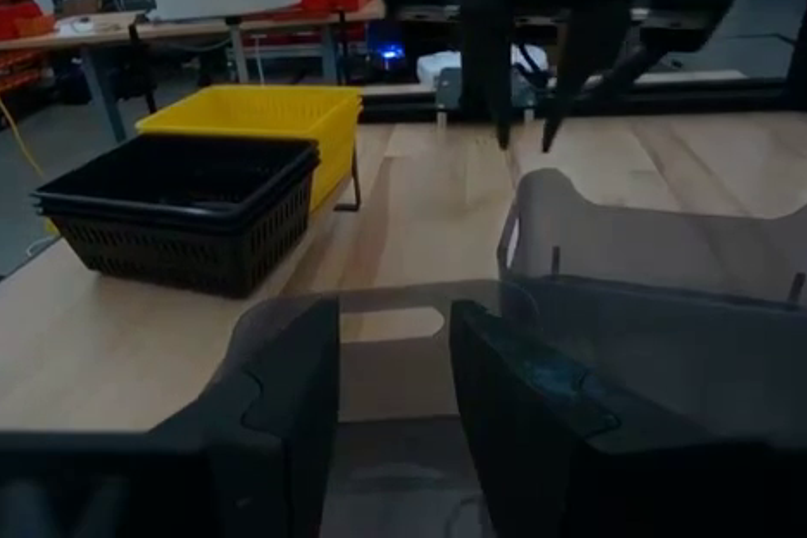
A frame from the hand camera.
Operator: Depth estimate for the black basket at 180,212, please. In millimeters, please. Roughly is fine.
Robot: 310
Operator: The black basket at 180,212: how wide in millimeters? Roughly is fine.
Robot: 171
